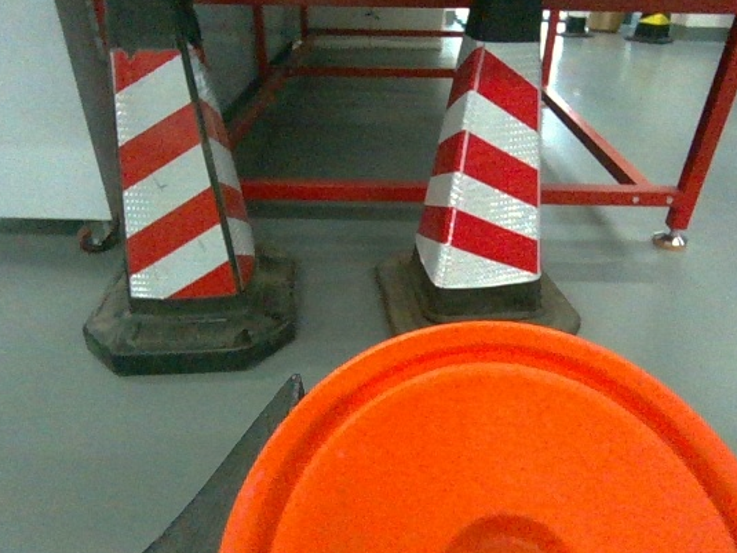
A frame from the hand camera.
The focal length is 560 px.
Prompt: Find how much deeper the surface at x=194, y=304 is than the surface at x=437, y=531 in this image.
Response: 87.7 centimeters

Prompt: Which has the lower depth value, the surface at x=572, y=320 or the surface at x=683, y=240?
Response: the surface at x=572, y=320

Prompt: Along the viewing direction, how far away is the surface at x=283, y=283?
Response: 107.7 centimeters

